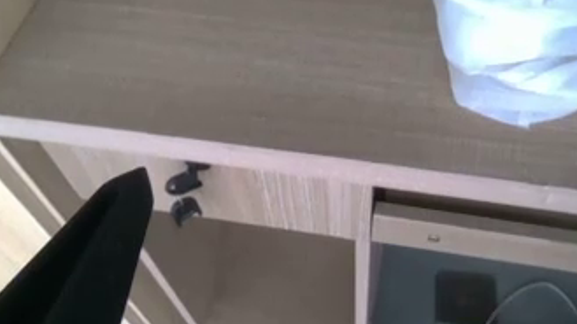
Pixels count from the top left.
Which is nearer to us in this shot, the spot at x=388, y=41 or the spot at x=384, y=295? Tell me briefly.
The spot at x=388, y=41 is closer.
Given 64 cm, is the spot at x=293, y=198 nearer the camera than that?
yep
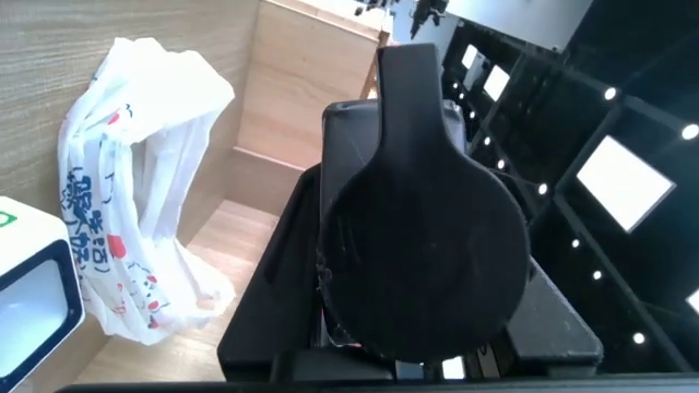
Which is nearer to us in this shot, the spot at x=211, y=368 or the spot at x=285, y=23? Tell me briefly.
The spot at x=211, y=368 is closer.
Given 37 cm, is the spot at x=264, y=228 nearer the camera than that?
nope
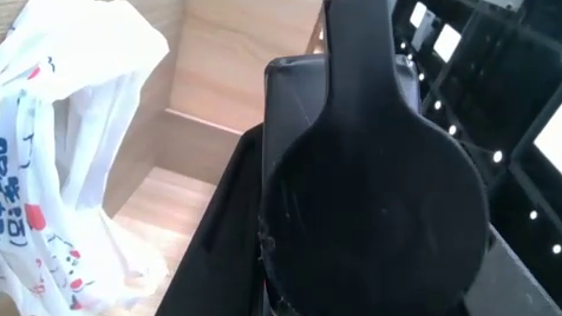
Which is nearer to us in this shot, the spot at x=48, y=116 or the spot at x=263, y=47? Tell me briefly.
The spot at x=48, y=116 is closer.
Given 36 cm, is the spot at x=244, y=57 nearer the camera than that?
nope
